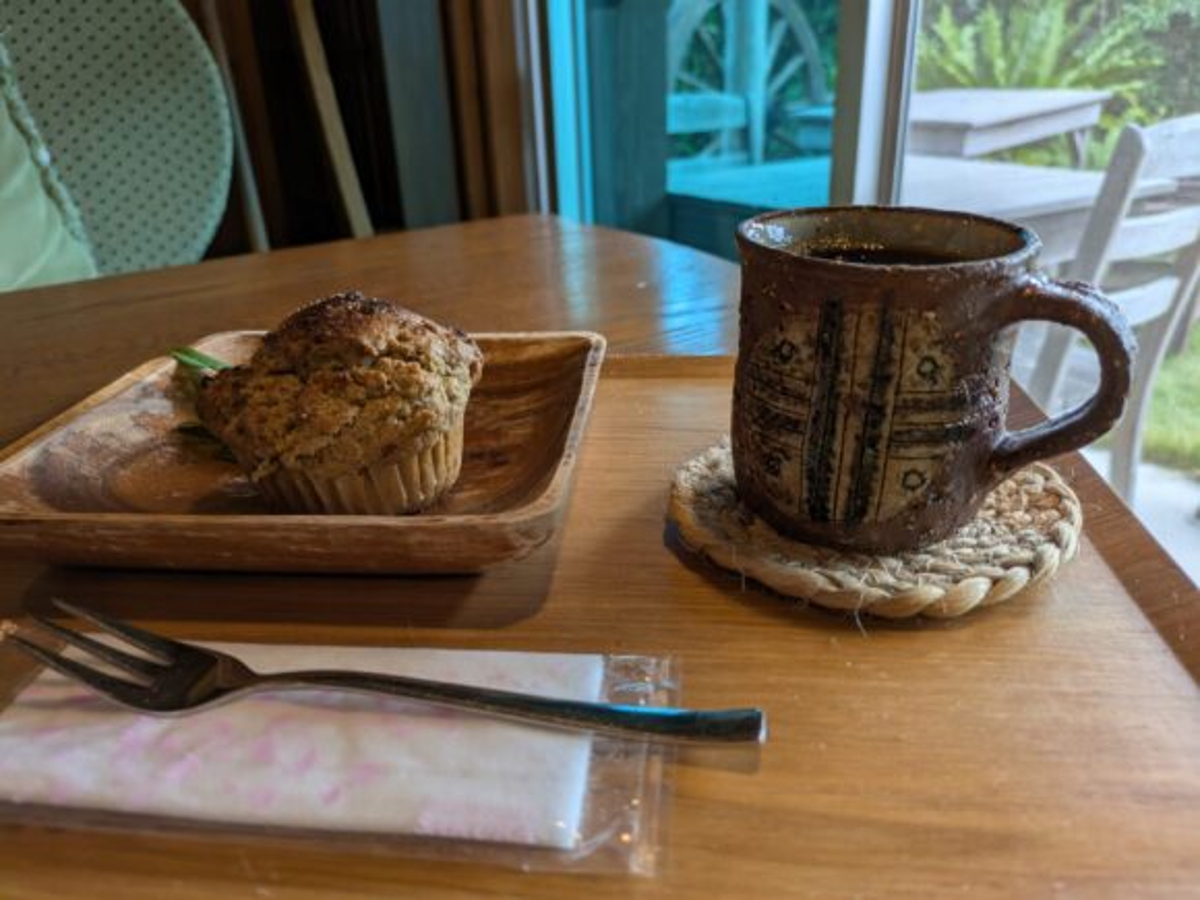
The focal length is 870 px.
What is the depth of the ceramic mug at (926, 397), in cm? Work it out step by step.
Opposite edges: (733, 378), (1132, 378)
True span ≈ 11.0 cm
Apparent span = 1132 - 733 = 399 px
Depth = focal length × true span / apparent span = 870 × 11.0 / 399 = 24.0 cm
